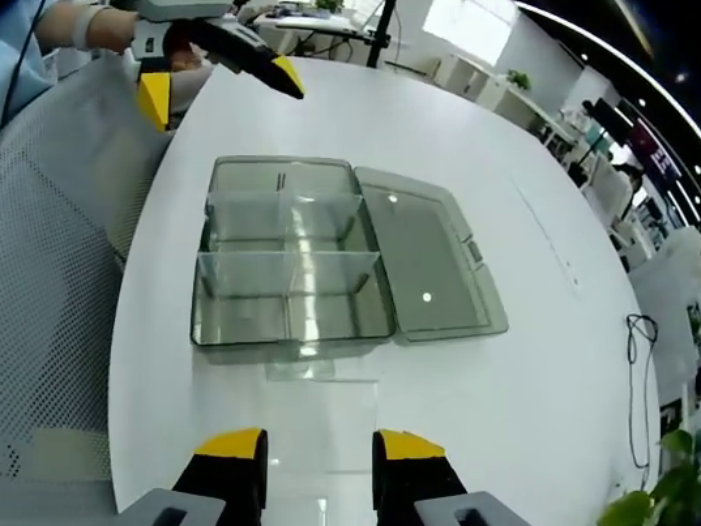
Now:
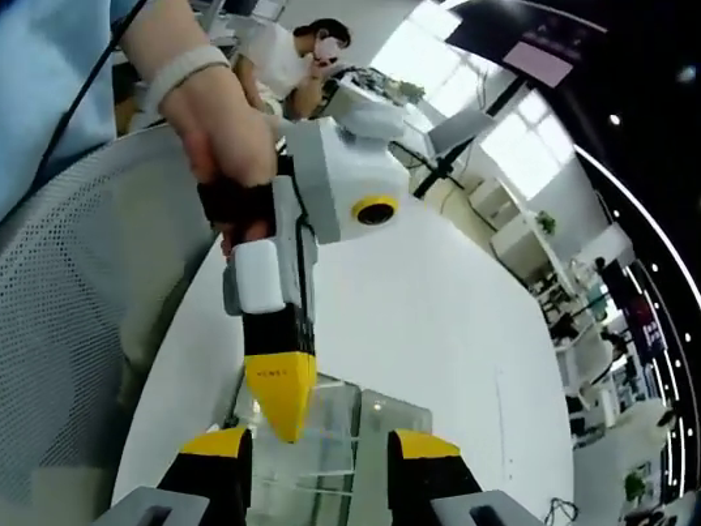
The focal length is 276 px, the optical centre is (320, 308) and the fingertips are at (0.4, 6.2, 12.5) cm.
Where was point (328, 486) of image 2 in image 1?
[359, 282]
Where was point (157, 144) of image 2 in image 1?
[97, 72]
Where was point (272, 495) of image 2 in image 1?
[296, 311]
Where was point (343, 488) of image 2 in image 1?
[377, 276]
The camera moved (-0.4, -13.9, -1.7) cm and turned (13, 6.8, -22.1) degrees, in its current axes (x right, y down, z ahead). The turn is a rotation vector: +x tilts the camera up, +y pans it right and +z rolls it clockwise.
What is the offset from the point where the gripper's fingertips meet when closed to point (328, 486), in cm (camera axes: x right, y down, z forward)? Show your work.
Match in image 1: (359, 282)
Lens distortion: too large to triangulate
Depth ≈ 22.7 cm
Right of the camera ≈ 0.7 cm
Down from the camera ≈ 17.2 cm
Offset = (right, down, depth) - fingertips = (0.7, 17.2, 22.7) - (0.4, 6.2, 12.5) = (0.3, 11.0, 10.2) cm
Between the fingers? no
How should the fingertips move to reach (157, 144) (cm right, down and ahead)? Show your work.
Match in image 1: (97, 72)
Lens distortion: too large to triangulate
Depth ≈ 18.0 cm
Right of the camera ≈ -14.4 cm
Down from the camera ≈ -14.5 cm
Offset = (right, down, depth) - fingertips = (-14.4, -14.5, 18.0) - (0.4, 6.2, 12.5) = (-14.8, -20.7, 5.5) cm
Between the fingers? no
